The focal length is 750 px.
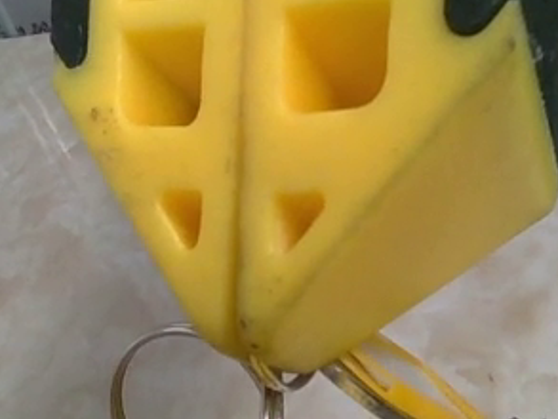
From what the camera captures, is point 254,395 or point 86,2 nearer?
point 86,2

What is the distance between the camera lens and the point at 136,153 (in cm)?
7.8

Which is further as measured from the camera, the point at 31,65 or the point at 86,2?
the point at 31,65

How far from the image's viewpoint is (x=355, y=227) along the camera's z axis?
67 millimetres

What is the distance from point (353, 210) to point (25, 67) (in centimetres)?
69.7

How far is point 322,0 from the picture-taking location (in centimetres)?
6.9

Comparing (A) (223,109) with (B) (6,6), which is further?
(B) (6,6)

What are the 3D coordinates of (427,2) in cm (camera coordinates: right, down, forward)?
(1.3, -1.8, 6.5)

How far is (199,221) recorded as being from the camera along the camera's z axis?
0.08m

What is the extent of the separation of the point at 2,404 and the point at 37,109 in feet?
1.00

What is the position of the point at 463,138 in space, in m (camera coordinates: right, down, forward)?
(0.016, -0.006, 0.067)

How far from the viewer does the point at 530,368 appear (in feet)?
1.13

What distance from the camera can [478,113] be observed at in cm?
6.5

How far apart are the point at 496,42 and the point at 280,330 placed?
32 mm

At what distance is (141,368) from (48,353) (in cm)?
6.4

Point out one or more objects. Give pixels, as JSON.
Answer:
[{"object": "yellow tag", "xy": [427, 399]}]

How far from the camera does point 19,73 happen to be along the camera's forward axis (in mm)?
699

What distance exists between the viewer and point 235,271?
0.07m
